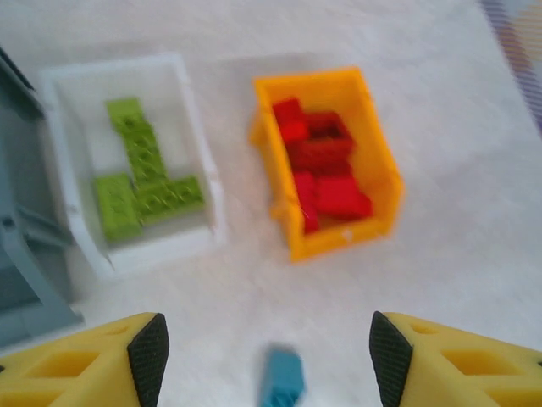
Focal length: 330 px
To drag the orange-yellow bin at pixel [377, 153] toward the middle of the image, which side of it do you hold, left or right?
Answer: left
If only the right half of the picture were kept, would the part of the orange-yellow bin at pixel [377, 153] be cropped out?
Answer: no
